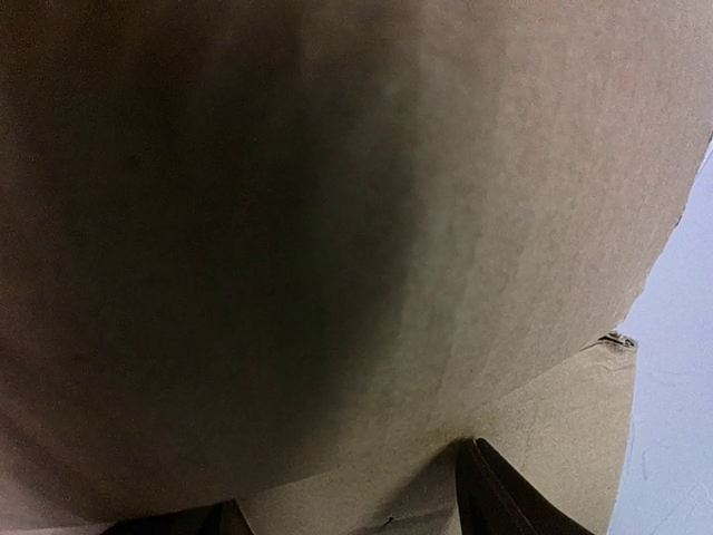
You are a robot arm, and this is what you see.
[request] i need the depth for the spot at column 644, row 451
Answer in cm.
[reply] About 42.0 centimeters.
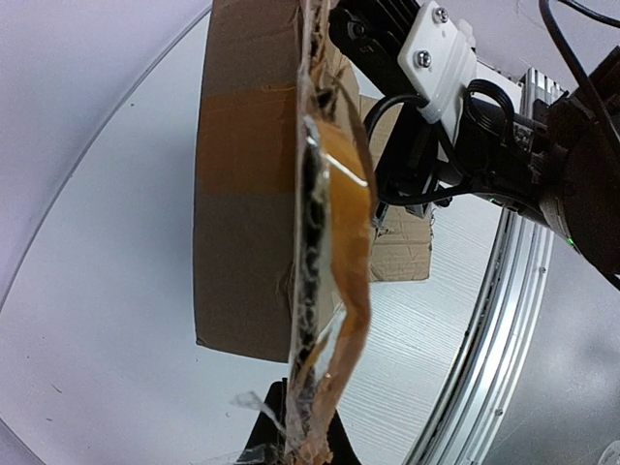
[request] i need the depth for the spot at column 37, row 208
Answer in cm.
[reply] About 46.1 centimeters.
